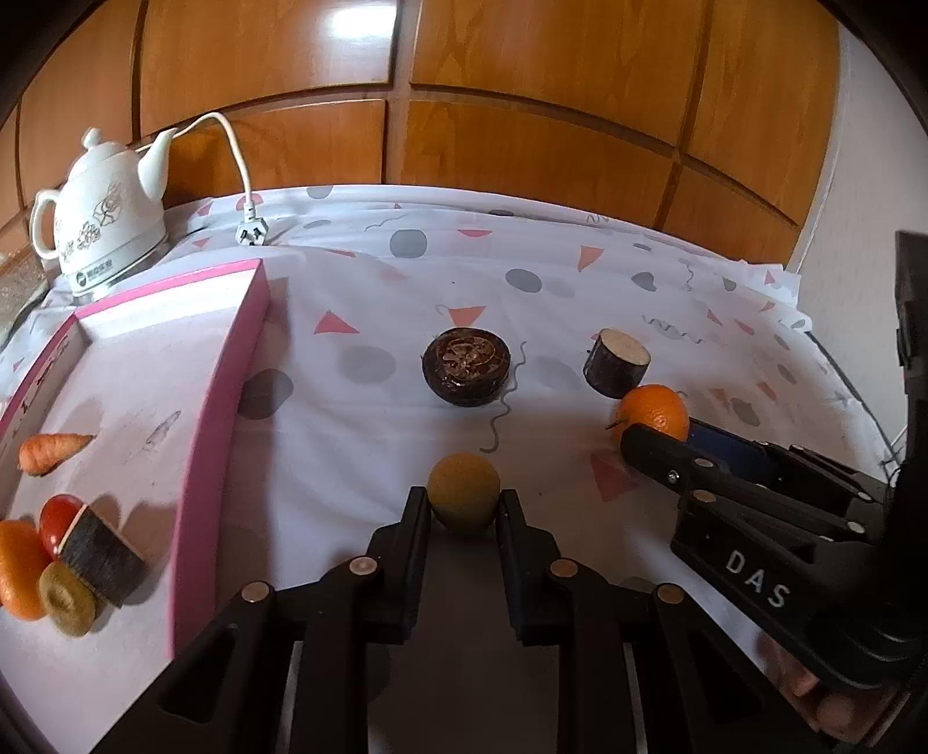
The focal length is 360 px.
Operator: how far is it the round olive-brown fruit at pixel (x=462, y=488) to the dark round fruit at pixel (x=465, y=365)
[centimeters] Reply in plain English.
Robot: It's about 6.7 centimetres.
Operator: Could a parallel gripper set to 2 centimetres close around the dark round fruit at pixel (x=465, y=365)?
Robot: no
Operator: Estimate the round olive-brown fruit at pixel (x=462, y=488)'s real width, not how big it looks in the image. [centimeters] Reply in plain English.
Robot: Approximately 2.3 centimetres.
Operator: From this vantage point, how far off is the dark round fruit at pixel (x=465, y=365)? [centimeters] Reply in plain English.
Robot: I'd say 15.8 centimetres.
